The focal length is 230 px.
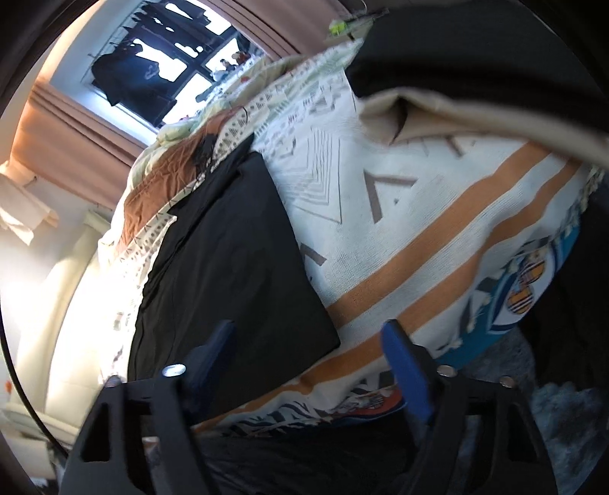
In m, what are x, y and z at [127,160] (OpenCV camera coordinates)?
(-1.397, -0.782, 1.283)

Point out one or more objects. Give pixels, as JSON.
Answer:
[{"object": "folded black garment", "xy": [475, 50]}]

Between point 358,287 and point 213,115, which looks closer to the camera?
point 358,287

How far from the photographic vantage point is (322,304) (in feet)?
0.506

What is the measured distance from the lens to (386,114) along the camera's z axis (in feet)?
0.459

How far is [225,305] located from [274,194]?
129mm

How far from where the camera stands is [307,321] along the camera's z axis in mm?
154

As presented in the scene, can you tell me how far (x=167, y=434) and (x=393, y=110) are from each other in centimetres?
21.0

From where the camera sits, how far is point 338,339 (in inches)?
5.35

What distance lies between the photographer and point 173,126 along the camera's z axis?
2.900 feet

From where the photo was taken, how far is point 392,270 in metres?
0.129

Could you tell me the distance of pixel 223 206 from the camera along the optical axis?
1.142 ft

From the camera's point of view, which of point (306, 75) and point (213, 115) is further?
point (213, 115)

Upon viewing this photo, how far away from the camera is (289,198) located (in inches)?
9.28

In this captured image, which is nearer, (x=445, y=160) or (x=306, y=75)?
(x=445, y=160)

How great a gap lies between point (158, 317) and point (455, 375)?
18.07 inches

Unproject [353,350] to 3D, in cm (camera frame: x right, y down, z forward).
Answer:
(3.0, 5.9, 14.7)

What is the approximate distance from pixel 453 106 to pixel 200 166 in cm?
94.3
